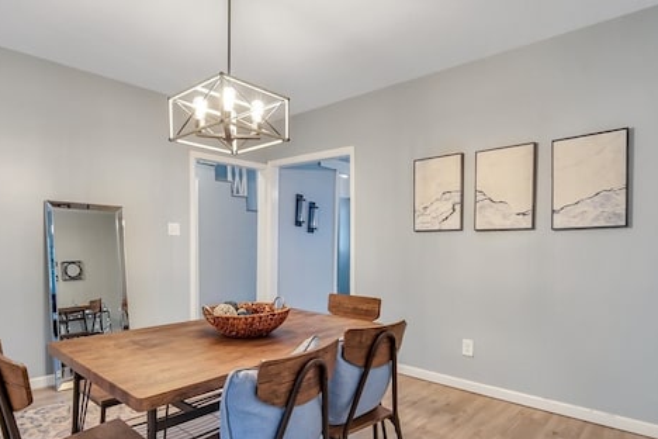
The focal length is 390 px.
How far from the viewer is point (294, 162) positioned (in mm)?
4328

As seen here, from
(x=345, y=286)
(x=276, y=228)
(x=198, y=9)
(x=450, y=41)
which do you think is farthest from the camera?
(x=345, y=286)

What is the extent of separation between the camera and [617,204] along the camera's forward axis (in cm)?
258

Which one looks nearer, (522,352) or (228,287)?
(522,352)

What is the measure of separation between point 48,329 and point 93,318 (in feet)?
1.04

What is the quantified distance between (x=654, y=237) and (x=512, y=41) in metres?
1.51

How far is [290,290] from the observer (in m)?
4.89

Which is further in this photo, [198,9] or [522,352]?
[522,352]

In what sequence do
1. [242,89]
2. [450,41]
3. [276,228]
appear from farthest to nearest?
[276,228] → [242,89] → [450,41]

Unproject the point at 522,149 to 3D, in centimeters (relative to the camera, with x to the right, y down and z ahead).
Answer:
(131, -47, 293)

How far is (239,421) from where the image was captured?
1037mm

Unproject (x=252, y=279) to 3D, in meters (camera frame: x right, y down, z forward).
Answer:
(-1.03, 0.79, 5.07)

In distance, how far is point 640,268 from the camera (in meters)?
2.54

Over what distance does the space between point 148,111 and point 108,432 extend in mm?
2848

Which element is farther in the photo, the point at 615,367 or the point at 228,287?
the point at 228,287

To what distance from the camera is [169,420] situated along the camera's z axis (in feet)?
4.64

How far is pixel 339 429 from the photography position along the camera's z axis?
59.5 inches

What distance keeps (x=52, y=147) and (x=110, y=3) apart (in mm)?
1267

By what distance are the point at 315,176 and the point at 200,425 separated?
11.9ft

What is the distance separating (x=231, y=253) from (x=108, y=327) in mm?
2062

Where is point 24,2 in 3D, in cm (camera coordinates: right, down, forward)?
(-176, -125, 212)

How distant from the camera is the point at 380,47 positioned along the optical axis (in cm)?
290

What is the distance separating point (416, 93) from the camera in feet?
11.3
